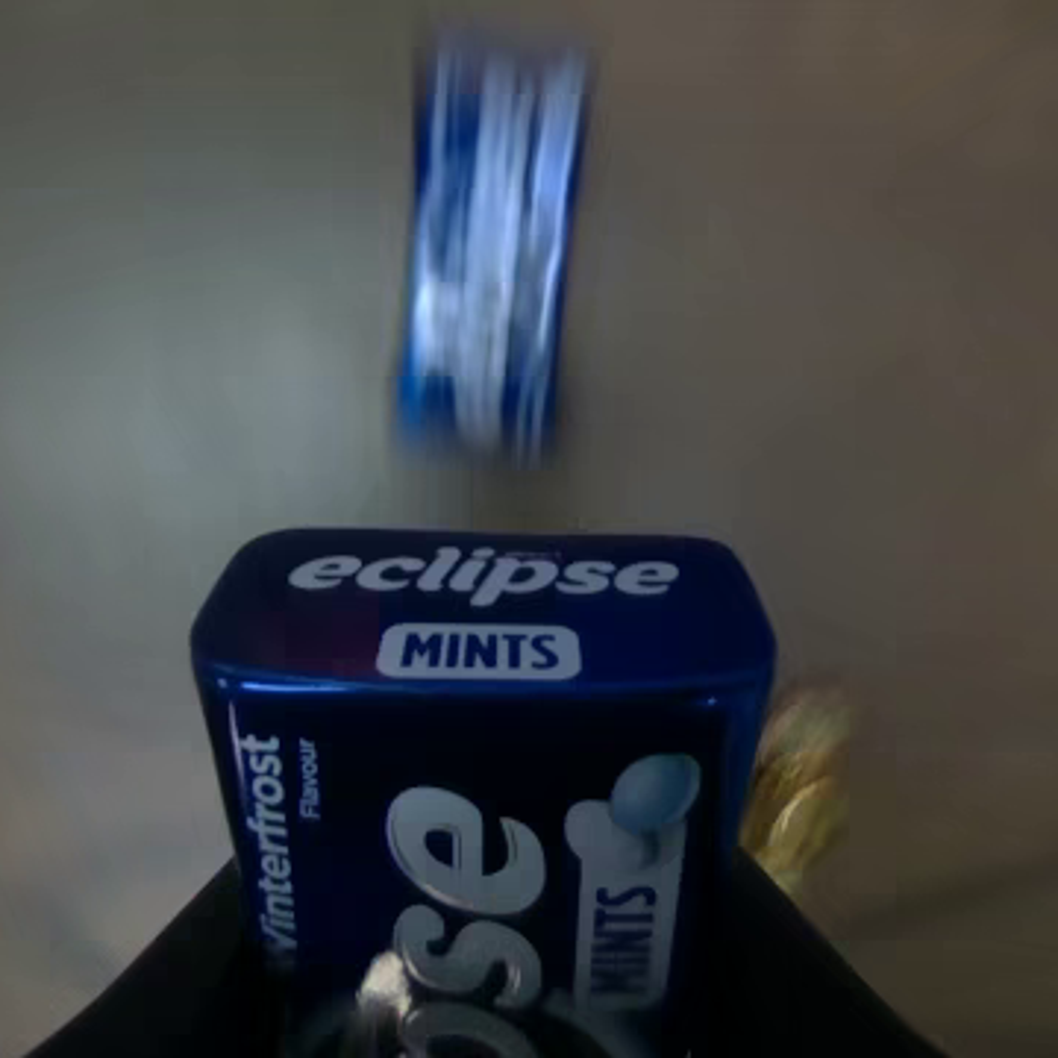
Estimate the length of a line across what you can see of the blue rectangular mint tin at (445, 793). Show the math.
Real size ≈ 3.5 cm
Edge pixels: (224, 793), (745, 793)
Size in pixels = 745 - 224 = 521 px
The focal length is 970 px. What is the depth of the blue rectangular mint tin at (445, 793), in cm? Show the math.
Depth = focal length * real size / size in pixels = 970 * 3.5 / 521 = 6.5 cm
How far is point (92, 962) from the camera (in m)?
0.25
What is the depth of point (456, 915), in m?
0.07
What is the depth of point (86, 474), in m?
0.24
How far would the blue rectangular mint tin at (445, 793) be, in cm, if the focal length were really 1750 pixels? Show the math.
Depth = focal length * real size / size in pixels = 1750 * 3.5 / 521 = 11.8 cm
